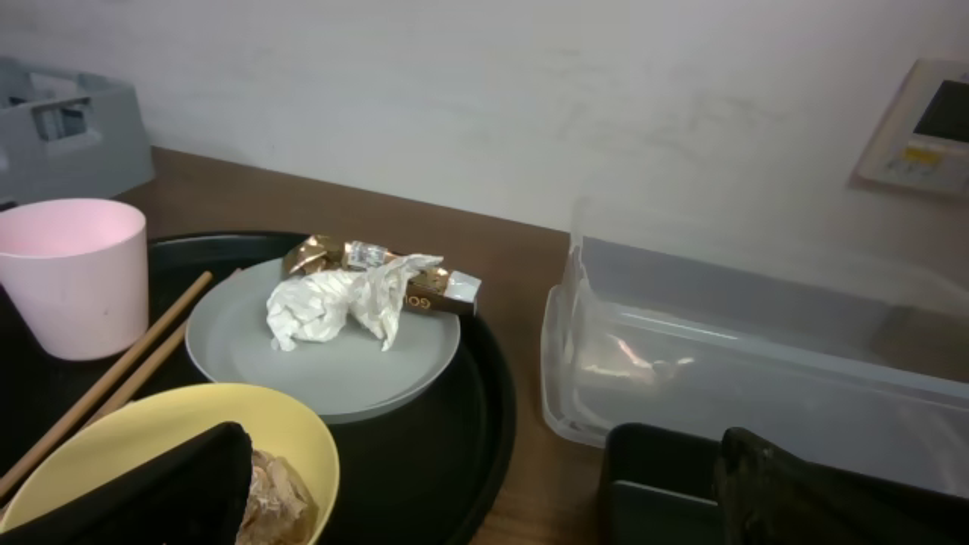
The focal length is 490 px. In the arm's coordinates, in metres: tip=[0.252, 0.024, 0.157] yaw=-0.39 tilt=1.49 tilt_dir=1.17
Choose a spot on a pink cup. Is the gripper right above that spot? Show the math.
Pink cup: pixel (71, 239)
Going straight down, the gripper lands: below the picture
Error right in the picture: about -0.250 m
Error up in the picture: about 0.213 m
Picture right, in the arm's axes = (cos(yaw), sin(yaw)) = (cos(-0.39), sin(-0.39)) = (0.925, -0.380)
Picture up, in the arm's axes = (-sin(yaw), cos(yaw)) = (0.380, 0.925)
Move = error right * picture right + error up * picture up = -0.250 * (0.925, -0.380) + 0.213 * (0.380, 0.925) = (-0.150, 0.292) m
Goal = tip + move = (0.252, 0.024) + (-0.150, 0.292) = (0.102, 0.316) m
Distance to move = sqrt((-0.150)^2 + 0.292^2) = 0.328 m
Lined up (within 0.02 m)? 0.328 >= 0.02, so no
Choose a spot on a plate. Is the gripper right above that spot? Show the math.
Plate: pixel (355, 380)
Going straight down, the gripper lands: below the picture
Error right in the picture: about -0.061 m
Error up in the picture: about 0.188 m
Picture right, in the arm's axes = (cos(yaw), sin(yaw)) = (cos(-0.39), sin(-0.39)) = (0.925, -0.380)
Picture up, in the arm's axes = (-sin(yaw), cos(yaw)) = (0.380, 0.925)
Move = error right * picture right + error up * picture up = -0.061 * (0.925, -0.380) + 0.188 * (0.380, 0.925) = (0.015, 0.197) m
Goal = tip + move = (0.252, 0.024) + (0.015, 0.197) = (0.267, 0.221) m
Distance to move = sqrt(0.015^2 + 0.197^2) = 0.198 m
Lined up (within 0.02 m)? 0.198 >= 0.02, so no
